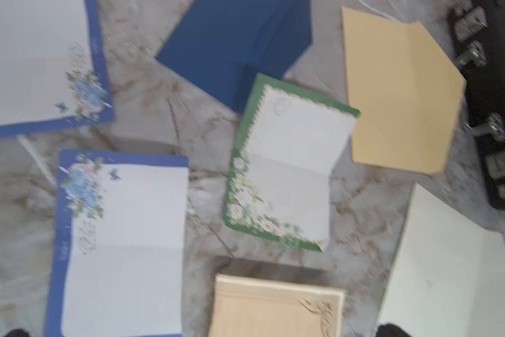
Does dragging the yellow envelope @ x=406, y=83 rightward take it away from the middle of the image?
Yes
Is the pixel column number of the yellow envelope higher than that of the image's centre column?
Yes
